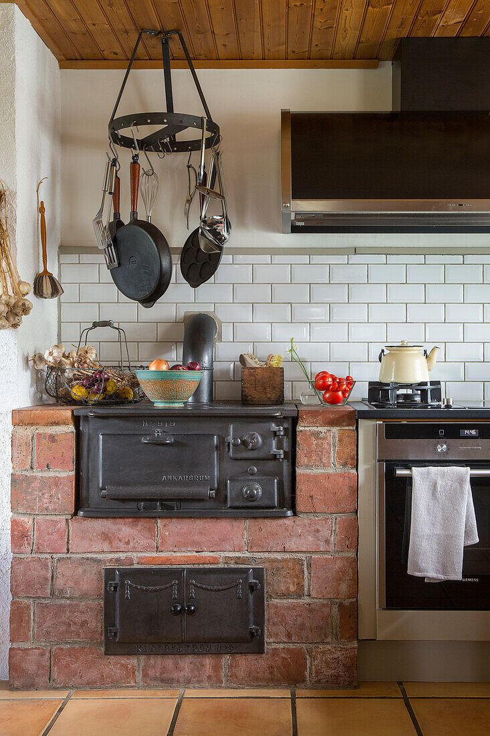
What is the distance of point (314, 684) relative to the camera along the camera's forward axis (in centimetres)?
210

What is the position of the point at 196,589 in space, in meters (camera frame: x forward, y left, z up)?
(2.10, 0.18, -0.82)

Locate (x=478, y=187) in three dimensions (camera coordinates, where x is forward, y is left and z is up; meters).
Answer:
(2.27, -0.93, 0.72)

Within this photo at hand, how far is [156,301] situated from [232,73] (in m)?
1.15

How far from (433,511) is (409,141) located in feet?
4.80

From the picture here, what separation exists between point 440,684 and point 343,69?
105 inches

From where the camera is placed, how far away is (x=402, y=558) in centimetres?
207

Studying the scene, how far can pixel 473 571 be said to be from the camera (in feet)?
6.80

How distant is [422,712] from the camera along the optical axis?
6.39 ft

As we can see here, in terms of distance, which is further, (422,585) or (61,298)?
(61,298)

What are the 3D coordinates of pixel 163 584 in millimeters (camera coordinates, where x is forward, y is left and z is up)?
(2098, 301, -798)

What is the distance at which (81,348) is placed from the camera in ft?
8.24

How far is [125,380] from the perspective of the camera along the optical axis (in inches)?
90.7

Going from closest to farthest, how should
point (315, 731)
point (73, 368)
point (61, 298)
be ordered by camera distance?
point (315, 731) → point (73, 368) → point (61, 298)

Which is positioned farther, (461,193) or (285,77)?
(285,77)

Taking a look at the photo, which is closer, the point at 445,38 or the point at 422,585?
the point at 422,585

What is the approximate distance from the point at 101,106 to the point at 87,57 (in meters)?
0.22

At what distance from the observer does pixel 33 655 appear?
2.10 m

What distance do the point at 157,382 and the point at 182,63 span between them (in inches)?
62.1

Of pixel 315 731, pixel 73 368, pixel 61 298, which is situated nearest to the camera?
pixel 315 731

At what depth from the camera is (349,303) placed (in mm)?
2699

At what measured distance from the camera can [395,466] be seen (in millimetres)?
2078

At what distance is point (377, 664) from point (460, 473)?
2.63 ft
